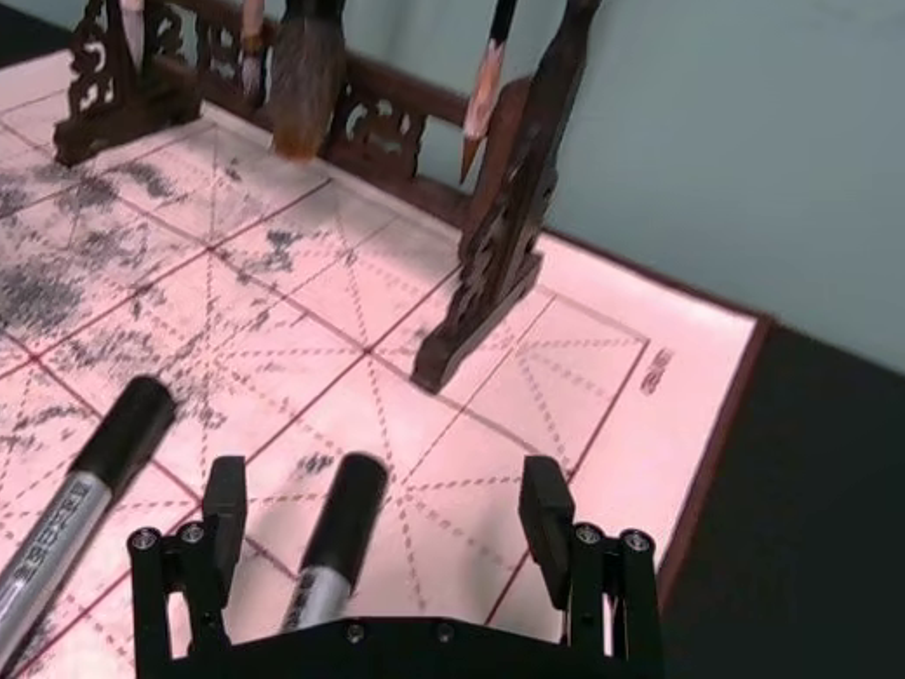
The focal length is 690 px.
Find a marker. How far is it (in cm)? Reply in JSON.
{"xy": [131, 434], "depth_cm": 24.1}
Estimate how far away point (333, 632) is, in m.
0.105
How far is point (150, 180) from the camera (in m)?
0.391
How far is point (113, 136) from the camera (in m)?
0.408
